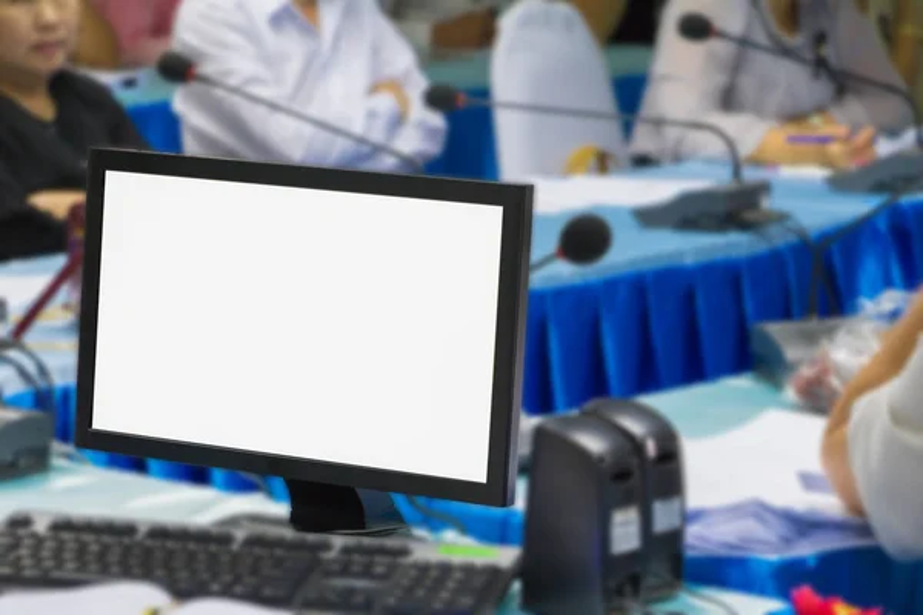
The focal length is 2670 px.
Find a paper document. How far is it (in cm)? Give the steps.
Position in the image: (606, 191)
Edge pixels: (536, 196), (714, 183)
Size in pixels = √((714 - 536)² + (196 - 183)²) = 178 px
Real size ≈ 27.2 cm
Distance from the camera = focal length · real size / size in pixels = 2670 · 27.2 / 178 = 408.0 cm
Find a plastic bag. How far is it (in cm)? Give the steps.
Position in the image: (845, 352)
Edge pixels: (799, 402), (902, 291)
Size in pixels = √((902 - 799)² + (402 - 291)²) = 151 px
Real size ≈ 16.9 cm
Distance from the camera = focal length · real size / size in pixels = 2670 · 16.9 / 151 = 298.8 cm
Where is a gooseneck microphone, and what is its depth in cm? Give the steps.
Position in the image: (674, 211)
Edge pixels: (437, 85), (782, 217)
Size in pixels = √((782 - 437)² + (217 - 85)²) = 369 px
Real size ≈ 51.8 cm
Distance from the camera = focal length · real size / size in pixels = 2670 · 51.8 / 369 = 374.8 cm
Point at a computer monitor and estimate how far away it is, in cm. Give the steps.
Position in the image: (303, 322)
Edge pixels: (85, 285), (519, 359)
Size in pixels = √((519 - 85)² + (359 - 285)²) = 440 px
Real size ≈ 35.8 cm
Distance from the camera = focal length · real size / size in pixels = 2670 · 35.8 / 440 = 217.2 cm
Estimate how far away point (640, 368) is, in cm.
358.2
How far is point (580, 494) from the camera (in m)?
2.36
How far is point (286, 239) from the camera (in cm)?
217.9
